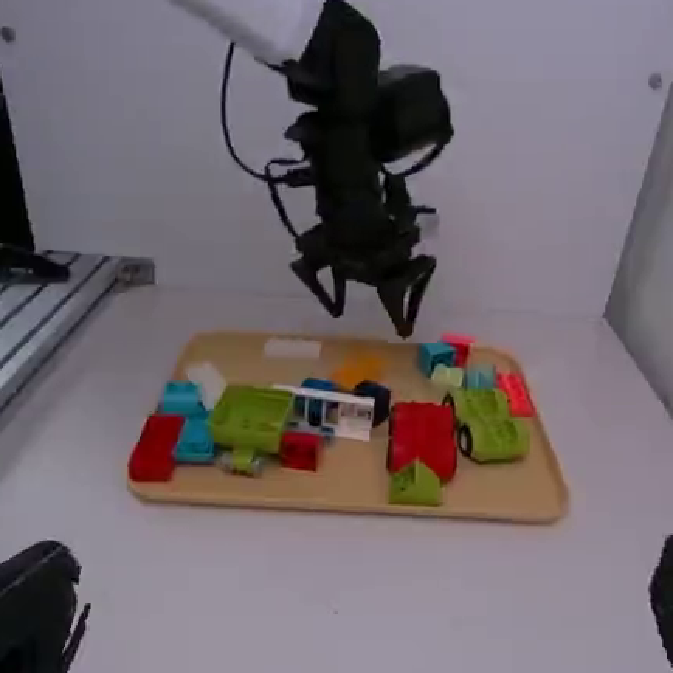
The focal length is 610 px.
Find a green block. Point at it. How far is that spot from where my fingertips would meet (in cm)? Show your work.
Where the fingertips would meet: pixel (369, 572), depth ≈ 9.5 cm
Green block: pixel (416, 486), depth ≈ 49.9 cm
Ahead = object depth - fingertip depth = 49.9 - 9.5 = 40.4 cm
Right of the fingertips ≈ 4.1 cm
Down from the fingertips ≈ 7.7 cm
Total distance = √(ahead² + right² + down²) = √(40.4² + 4.1² + 7.7²) = 41.3 cm
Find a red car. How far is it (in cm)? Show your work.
Position in the image: (422, 427)
Edges: (390, 438), (453, 443)
Apparent span = √((453 - 390)² + (443 - 438)²) = 63 px
Physical span ≈ 5.7 cm
Distance from the camera = focal length · physical span / apparent span = 610 · 5.7 / 63 = 55.2 cm
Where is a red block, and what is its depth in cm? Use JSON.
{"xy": [151, 462], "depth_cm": 50.6}
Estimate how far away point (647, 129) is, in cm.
72.5
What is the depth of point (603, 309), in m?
0.849
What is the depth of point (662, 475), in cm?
57.2
